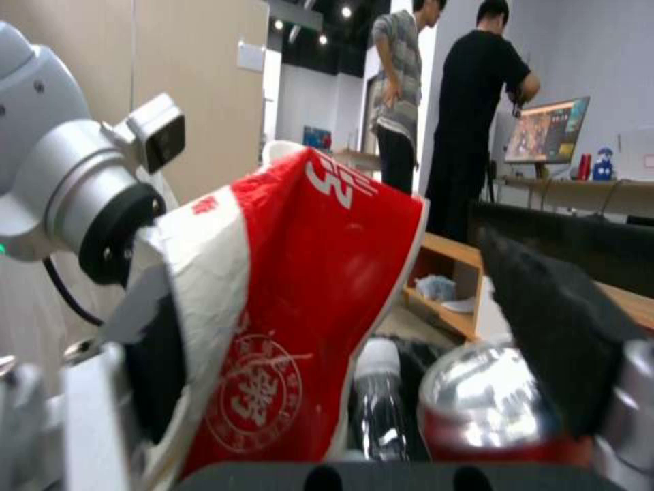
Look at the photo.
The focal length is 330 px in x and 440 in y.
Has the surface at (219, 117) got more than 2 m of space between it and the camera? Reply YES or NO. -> YES
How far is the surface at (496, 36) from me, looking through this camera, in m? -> 2.064 m
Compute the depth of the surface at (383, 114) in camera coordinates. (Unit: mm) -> 2464 mm
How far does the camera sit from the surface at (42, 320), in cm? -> 56.5 cm
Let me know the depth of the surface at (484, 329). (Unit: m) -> 1.261 m
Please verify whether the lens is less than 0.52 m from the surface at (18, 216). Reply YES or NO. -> YES
